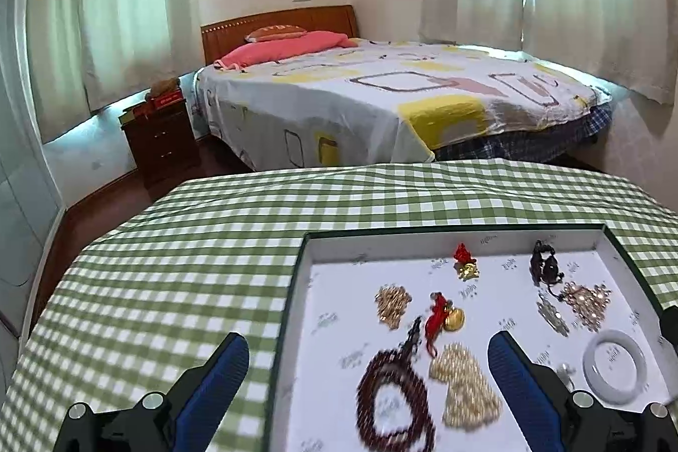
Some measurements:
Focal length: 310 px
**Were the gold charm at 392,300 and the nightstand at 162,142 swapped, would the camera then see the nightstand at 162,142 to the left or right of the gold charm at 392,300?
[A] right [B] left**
[A] right

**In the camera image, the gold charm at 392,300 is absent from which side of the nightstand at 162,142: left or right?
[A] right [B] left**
[B] left

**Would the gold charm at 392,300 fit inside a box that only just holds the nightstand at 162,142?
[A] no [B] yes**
[B] yes

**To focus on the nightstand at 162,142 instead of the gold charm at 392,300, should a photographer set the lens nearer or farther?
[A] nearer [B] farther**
[B] farther

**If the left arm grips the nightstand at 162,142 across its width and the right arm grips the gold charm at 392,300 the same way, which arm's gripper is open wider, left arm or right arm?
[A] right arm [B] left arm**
[B] left arm

